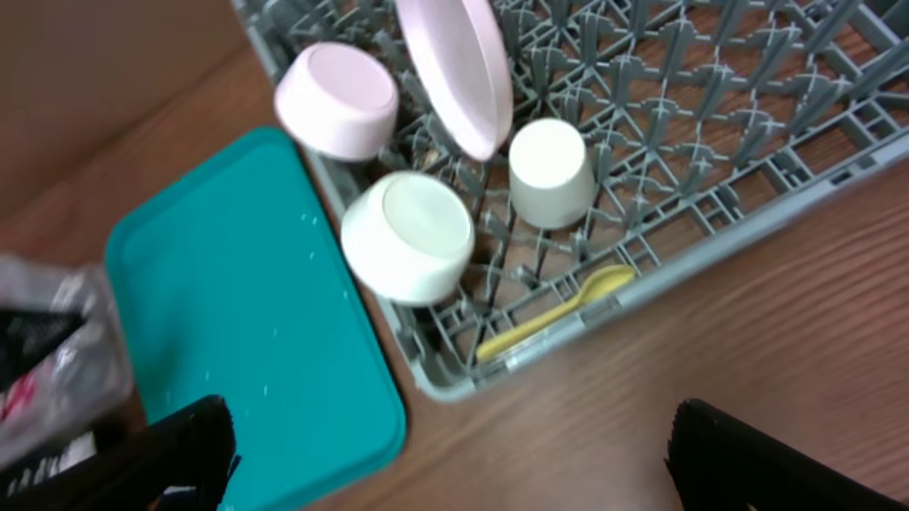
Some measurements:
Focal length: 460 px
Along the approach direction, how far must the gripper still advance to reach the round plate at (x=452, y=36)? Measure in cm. The round plate at (x=452, y=36): 37 centimeters.
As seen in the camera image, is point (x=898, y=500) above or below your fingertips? Point (x=898, y=500) appears below the fingertips in the camera image.
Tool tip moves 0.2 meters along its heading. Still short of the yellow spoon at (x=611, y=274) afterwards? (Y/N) Y.
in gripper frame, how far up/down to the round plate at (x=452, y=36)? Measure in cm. The gripper's vertical error to the round plate at (x=452, y=36), expressed in its own frame, is 8 centimeters up.
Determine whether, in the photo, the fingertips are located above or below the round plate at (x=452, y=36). In the photo, the fingertips are below the round plate at (x=452, y=36).
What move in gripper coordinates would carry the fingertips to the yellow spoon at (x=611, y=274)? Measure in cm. You'd move 14 centimeters to the right, 12 centimeters down and 30 centimeters forward.
